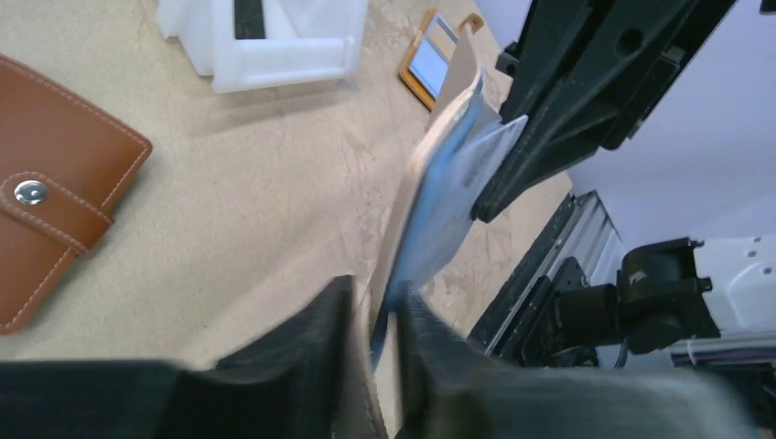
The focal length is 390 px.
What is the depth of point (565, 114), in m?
0.15
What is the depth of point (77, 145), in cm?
17.8
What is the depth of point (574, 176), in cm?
64.9
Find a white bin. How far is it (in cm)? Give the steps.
Location: (308, 49)
Opposite edges: (183, 46), (360, 46)
Size in the image = 360 − 183 = 177 px
Actual size ≈ 12.0 cm
Distance = focal length × actual size ÷ size in the image = 390 × 12.0 ÷ 177 = 26.4 cm
